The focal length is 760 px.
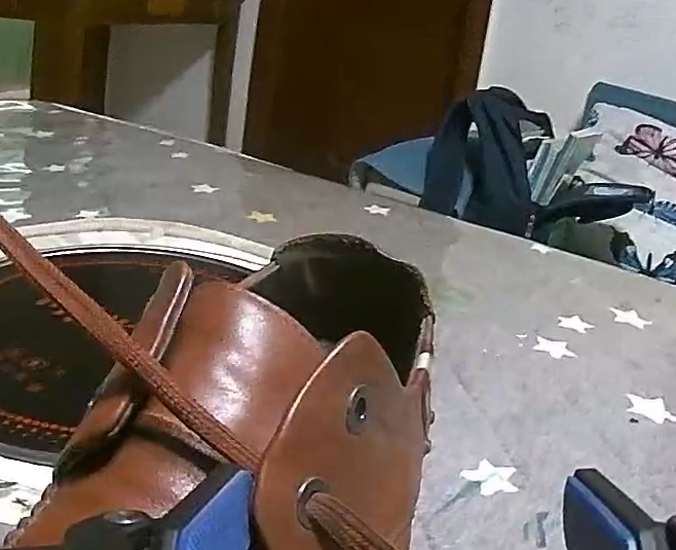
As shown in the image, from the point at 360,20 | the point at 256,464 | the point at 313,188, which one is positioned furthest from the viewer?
the point at 360,20

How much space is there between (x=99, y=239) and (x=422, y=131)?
216.3cm

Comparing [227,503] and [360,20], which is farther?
[360,20]

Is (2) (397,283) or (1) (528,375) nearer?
(2) (397,283)

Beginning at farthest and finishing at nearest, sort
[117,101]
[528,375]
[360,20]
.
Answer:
[117,101] > [360,20] > [528,375]

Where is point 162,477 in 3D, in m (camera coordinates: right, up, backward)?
(-0.038, -0.043, -0.156)

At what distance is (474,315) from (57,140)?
486 mm

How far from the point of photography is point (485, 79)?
2141 millimetres

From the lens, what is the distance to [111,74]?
3.01m

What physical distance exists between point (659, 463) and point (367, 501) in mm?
192

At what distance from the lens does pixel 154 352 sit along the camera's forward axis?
17.3 centimetres

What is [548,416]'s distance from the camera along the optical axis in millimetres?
341

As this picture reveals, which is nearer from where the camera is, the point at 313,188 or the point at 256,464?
the point at 256,464

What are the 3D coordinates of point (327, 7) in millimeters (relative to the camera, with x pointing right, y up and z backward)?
(-51, 961, -2637)

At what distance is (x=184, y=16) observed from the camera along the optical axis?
2372 millimetres

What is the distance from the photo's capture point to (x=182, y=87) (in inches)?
110.73

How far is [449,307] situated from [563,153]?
92.9cm

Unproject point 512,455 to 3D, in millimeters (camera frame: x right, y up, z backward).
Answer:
(72, -76, -308)

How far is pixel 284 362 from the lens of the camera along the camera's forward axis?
0.604 feet

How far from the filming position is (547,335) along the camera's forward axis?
43.0cm

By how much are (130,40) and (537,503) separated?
9.753 ft

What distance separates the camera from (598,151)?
1.72m

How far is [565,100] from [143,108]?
66.95 inches
